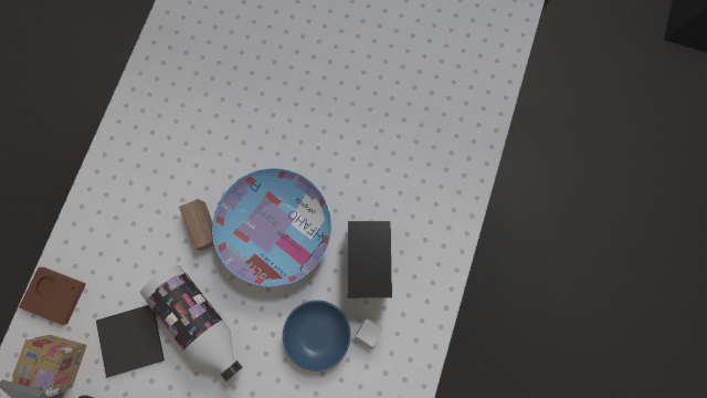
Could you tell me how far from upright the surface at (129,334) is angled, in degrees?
About 90 deg.
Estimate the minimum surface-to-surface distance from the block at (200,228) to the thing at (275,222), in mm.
About 13 mm.
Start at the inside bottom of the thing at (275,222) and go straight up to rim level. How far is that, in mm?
About 48 mm.
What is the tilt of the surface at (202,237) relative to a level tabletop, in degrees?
About 0 deg.
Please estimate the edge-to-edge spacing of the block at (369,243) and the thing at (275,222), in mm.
About 25 mm.
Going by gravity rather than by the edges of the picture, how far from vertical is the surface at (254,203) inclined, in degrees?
About 56 deg.
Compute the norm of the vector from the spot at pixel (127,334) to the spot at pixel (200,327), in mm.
About 146 mm.
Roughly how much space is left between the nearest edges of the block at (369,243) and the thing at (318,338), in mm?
About 23 mm.
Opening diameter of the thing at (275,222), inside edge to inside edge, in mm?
About 176 mm.
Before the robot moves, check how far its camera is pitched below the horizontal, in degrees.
About 80 deg.
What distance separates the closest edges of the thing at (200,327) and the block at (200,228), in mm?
About 32 mm.
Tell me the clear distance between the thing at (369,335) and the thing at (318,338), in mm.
About 8 mm.
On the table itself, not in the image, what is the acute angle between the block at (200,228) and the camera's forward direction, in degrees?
About 22 deg.
